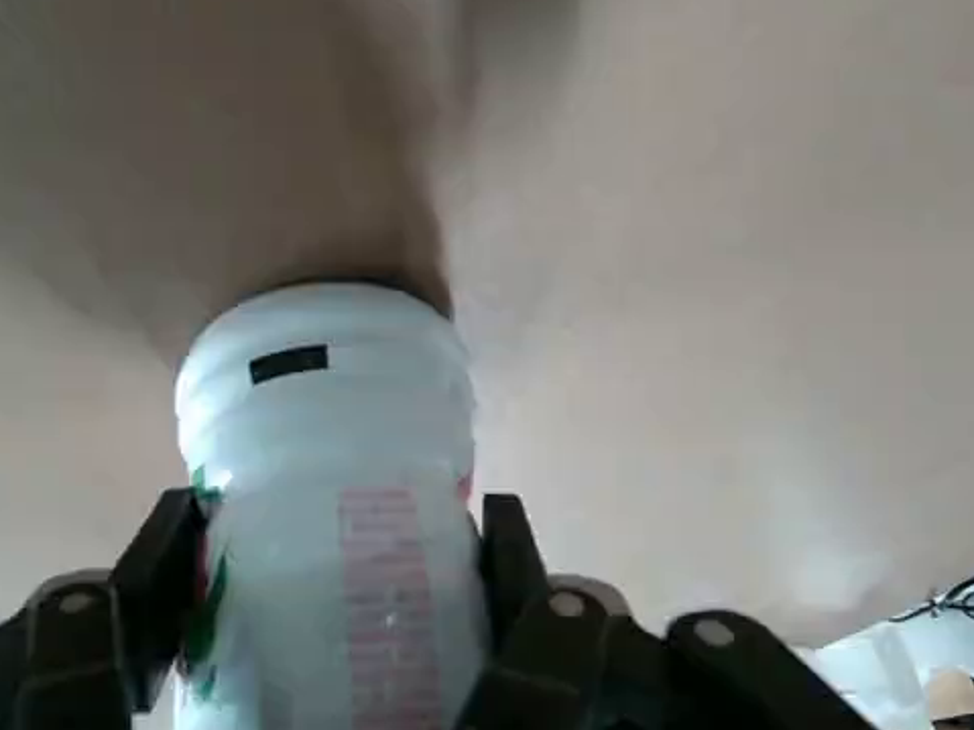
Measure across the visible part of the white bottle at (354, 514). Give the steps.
True span ≈ 4.3 cm
Edge pixels: (214, 514), (466, 514)
Span in pixels = 466 - 214 = 252 px
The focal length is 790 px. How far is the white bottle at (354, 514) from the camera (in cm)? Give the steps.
Depth = focal length × true span / span in pixels = 790 × 4.3 / 252 = 13.5 cm
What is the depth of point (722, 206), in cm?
15.1
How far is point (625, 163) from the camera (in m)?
0.136
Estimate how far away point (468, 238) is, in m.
0.148
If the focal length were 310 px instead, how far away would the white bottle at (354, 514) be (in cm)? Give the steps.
Depth = focal length × true span / span in pixels = 310 × 4.3 / 252 = 5.3 cm
